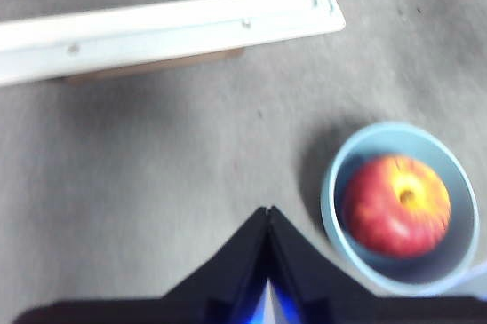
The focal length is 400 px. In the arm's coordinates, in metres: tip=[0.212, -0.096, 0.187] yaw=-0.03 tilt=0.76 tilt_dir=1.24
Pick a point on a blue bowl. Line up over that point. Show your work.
Blue bowl: at (425, 275)
Where the gripper would land: (199, 267)
Offset right in the picture: about 0.153 m
Offset up in the picture: about -0.006 m
Picture right, in the arm's axes = (cos(yaw), sin(yaw)) = (cos(-0.03), sin(-0.03)) = (1.000, -0.030)
Picture up, in the arm's axes = (-sin(yaw), cos(yaw)) = (0.030, 1.000)
Move = offset right * picture right + offset up * picture up = 0.153 * (1.000, -0.030) + (-0.006) * (0.030, 1.000) = (0.153, -0.011) m
New position = tip + move = (0.212, -0.096) + (0.153, -0.011) = (0.365, -0.107) m
Distance to move = sqrt(0.153^2 + (-0.011)^2) = 0.153 m
Lined up to begin with (within 0.02 m)? 0.153 >= 0.02, so no
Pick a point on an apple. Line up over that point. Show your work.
Apple: at (395, 208)
Where the gripper would land: (199, 267)
Offset right in the picture: about 0.122 m
Offset up in the picture: about 0.036 m
Picture right, in the arm's axes = (cos(yaw), sin(yaw)) = (cos(-0.03), sin(-0.03)) = (1.000, -0.030)
Picture up, in the arm's axes = (-sin(yaw), cos(yaw)) = (0.030, 1.000)
Move = offset right * picture right + offset up * picture up = 0.122 * (1.000, -0.030) + 0.036 * (0.030, 1.000) = (0.123, 0.032) m
New position = tip + move = (0.212, -0.096) + (0.123, 0.032) = (0.335, -0.064) m
Distance to move = sqrt(0.123^2 + 0.032^2) = 0.127 m
Lined up to begin with (within 0.02 m)? 0.127 >= 0.02, so no
